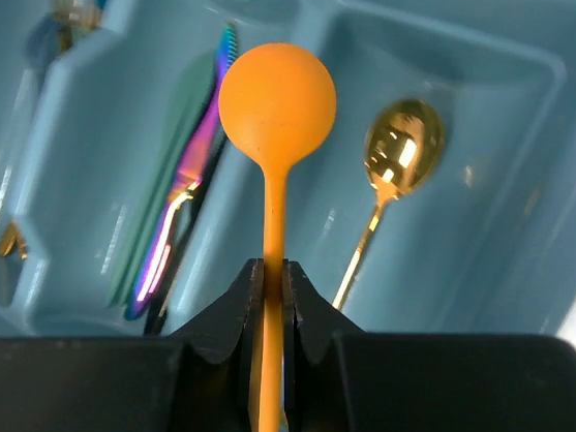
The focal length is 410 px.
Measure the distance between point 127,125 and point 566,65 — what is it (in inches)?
9.24

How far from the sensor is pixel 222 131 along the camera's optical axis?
26.4cm

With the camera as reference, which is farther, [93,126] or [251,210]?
[93,126]

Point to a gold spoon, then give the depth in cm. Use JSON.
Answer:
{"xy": [400, 158], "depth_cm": 21.2}

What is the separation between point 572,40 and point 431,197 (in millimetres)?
92

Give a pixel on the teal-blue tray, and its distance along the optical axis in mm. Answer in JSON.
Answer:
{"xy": [493, 184], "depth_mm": 203}

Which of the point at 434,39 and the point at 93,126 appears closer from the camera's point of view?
the point at 434,39

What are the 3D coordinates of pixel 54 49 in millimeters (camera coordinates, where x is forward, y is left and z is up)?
(296, 176, 126)

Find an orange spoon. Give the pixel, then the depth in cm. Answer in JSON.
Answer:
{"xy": [277, 101], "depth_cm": 13.4}

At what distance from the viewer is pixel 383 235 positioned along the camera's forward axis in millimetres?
232

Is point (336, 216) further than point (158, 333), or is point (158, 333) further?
point (158, 333)

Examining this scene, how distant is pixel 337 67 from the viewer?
21.3 centimetres

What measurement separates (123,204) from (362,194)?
6.30 inches

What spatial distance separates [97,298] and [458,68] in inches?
10.66

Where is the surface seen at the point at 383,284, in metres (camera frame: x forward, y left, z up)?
(0.232, -0.054, -0.039)

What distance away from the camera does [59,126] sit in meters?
0.226

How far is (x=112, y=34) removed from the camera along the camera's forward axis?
0.764ft

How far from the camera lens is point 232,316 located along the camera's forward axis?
91mm

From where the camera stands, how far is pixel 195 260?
193 mm

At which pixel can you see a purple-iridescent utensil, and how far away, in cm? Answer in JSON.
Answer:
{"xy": [196, 156], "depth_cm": 26.8}

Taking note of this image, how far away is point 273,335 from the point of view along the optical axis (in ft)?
0.448
